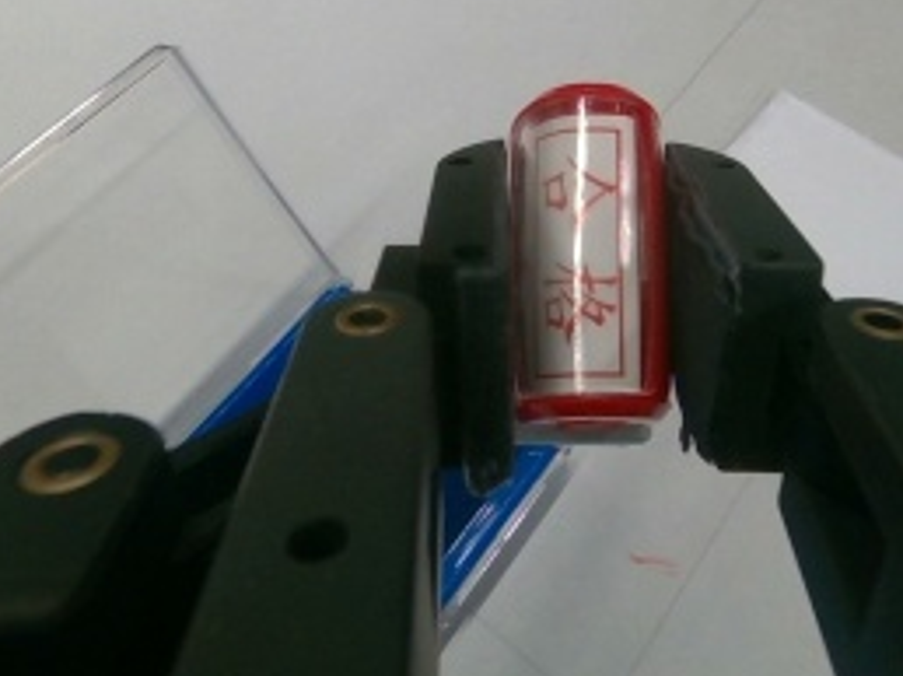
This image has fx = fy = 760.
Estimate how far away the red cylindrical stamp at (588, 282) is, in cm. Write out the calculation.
Physical span: about 4.8 cm
Endpoints: (583, 85), (593, 428)
Span in pixels = sqrt((593 - 583)^2 + (428 - 85)^2) = 343 px
Distance = focal length * physical span / span in pixels = 760 * 4.8 / 343 = 10.6 cm
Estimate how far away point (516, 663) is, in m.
0.198
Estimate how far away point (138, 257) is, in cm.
24.8
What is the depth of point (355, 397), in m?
0.068
